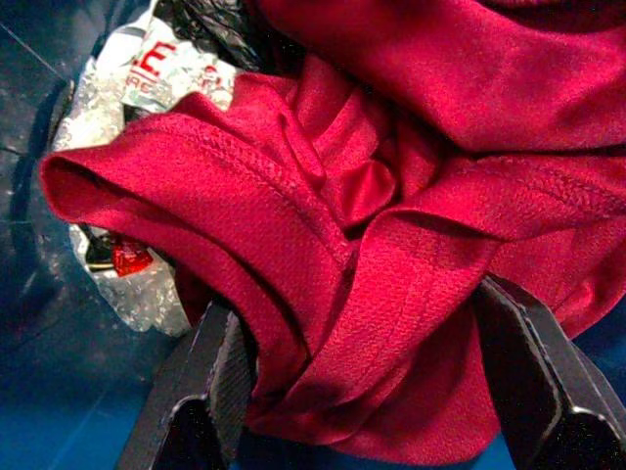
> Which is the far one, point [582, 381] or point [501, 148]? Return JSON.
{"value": "point [501, 148]"}
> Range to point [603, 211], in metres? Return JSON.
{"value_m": 0.096}
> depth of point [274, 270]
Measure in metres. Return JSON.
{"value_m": 0.084}
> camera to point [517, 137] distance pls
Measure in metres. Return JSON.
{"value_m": 0.096}
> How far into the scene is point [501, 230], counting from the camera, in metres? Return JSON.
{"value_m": 0.096}
